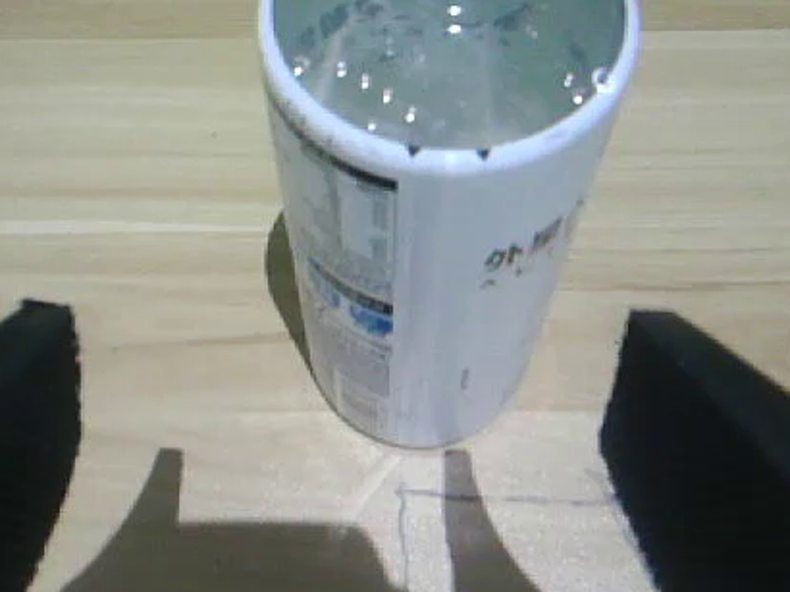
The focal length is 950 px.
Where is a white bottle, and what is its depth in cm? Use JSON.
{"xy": [446, 153], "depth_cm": 14.4}
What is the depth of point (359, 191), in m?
0.156
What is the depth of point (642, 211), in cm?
30.8
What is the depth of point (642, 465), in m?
0.113
